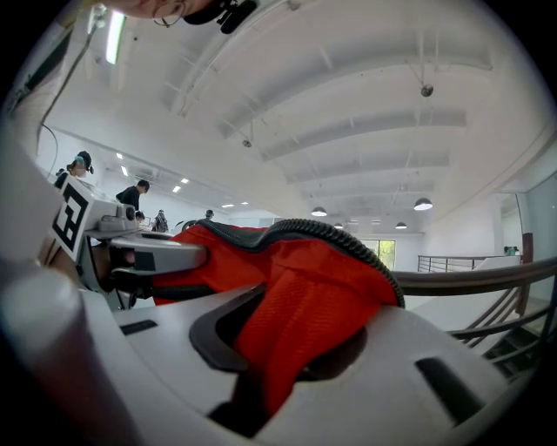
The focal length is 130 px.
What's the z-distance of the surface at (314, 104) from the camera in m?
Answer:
Approximately 2.11 meters
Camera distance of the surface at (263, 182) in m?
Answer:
Approximately 4.49 meters
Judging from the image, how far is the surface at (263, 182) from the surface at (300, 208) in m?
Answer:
Approximately 2.67 meters
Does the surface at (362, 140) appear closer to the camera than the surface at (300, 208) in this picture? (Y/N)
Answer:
Y
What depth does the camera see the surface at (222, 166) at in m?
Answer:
Approximately 3.26 meters
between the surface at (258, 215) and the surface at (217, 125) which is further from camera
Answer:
The surface at (258, 215)
